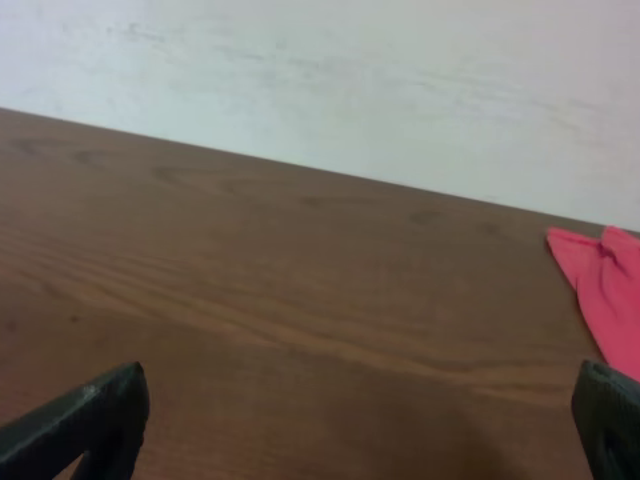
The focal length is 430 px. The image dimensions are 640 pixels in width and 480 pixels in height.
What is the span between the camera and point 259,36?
1.796ft

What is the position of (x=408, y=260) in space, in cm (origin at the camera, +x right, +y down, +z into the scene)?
(9.4, 2.2, 44.6)

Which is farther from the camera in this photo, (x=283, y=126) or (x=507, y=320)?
(x=283, y=126)

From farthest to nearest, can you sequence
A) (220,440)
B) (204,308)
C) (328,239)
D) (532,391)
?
(328,239) > (204,308) > (532,391) > (220,440)

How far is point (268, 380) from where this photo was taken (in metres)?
0.303

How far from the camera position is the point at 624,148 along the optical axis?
510 millimetres

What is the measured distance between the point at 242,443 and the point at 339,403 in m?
0.067

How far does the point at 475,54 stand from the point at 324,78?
187 mm

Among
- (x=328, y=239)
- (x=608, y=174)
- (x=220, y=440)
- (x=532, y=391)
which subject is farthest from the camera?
(x=608, y=174)

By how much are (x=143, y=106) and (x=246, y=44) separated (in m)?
0.187

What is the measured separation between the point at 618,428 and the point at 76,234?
45.8cm

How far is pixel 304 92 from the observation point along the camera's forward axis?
0.568m

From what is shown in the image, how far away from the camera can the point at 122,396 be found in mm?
88

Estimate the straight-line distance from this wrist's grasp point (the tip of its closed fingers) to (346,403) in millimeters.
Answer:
212

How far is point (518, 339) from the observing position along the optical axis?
14.11 inches

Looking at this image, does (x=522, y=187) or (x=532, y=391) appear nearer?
(x=532, y=391)

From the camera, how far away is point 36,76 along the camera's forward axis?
661mm

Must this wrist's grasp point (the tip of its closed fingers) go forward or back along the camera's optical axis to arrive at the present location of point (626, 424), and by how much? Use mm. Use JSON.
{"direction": "back", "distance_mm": 23}

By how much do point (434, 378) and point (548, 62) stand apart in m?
0.399

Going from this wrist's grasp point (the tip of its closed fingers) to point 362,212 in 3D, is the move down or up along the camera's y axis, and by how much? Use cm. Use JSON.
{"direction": "up", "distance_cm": 6.8}

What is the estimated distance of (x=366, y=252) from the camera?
0.451m

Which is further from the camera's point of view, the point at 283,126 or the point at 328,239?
the point at 283,126

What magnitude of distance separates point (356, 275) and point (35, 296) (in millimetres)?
263

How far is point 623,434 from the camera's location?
0.073 meters

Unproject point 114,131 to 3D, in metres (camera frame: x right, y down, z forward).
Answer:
(-0.303, -0.161, 0.666)

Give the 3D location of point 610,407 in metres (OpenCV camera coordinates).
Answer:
(0.055, 0.032, 0.077)

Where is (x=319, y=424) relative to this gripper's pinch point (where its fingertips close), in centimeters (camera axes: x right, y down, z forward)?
(-0.8, 8.3, 18.2)
